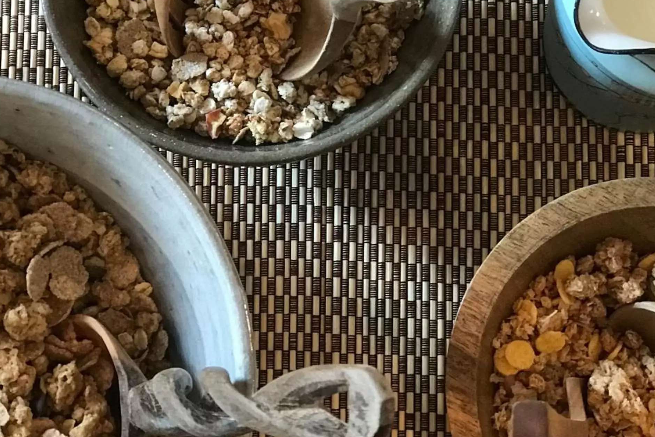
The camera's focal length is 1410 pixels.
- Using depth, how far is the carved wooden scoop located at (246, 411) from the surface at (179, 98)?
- A straight line from the carved wooden scoop located at (246, 411) to the surface at (179, 98) would be 22.3 cm long.
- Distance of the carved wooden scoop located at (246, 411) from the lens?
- Relative to the camera, the carved wooden scoop located at (246, 411) sits at a depth of 59.3 cm.
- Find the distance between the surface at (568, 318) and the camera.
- The surface at (568, 318) appears at a camera distance of 74.8 cm.
